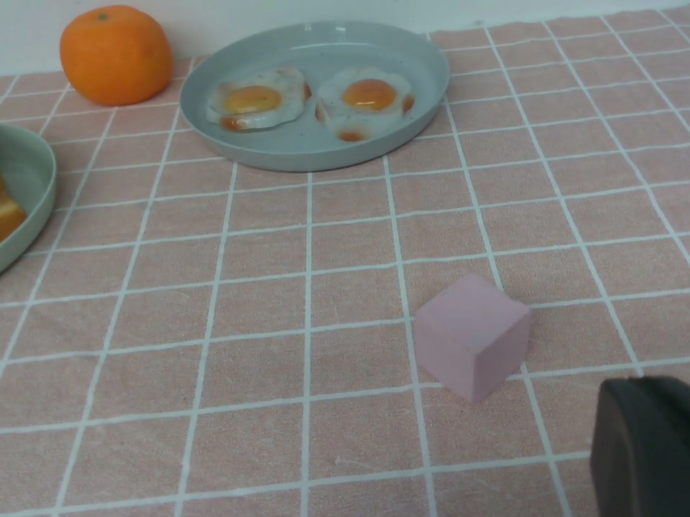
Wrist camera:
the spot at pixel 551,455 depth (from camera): 9.9 in
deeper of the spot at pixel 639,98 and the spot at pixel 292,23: the spot at pixel 292,23
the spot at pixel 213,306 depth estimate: 13.2 in
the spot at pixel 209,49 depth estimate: 22.0 in
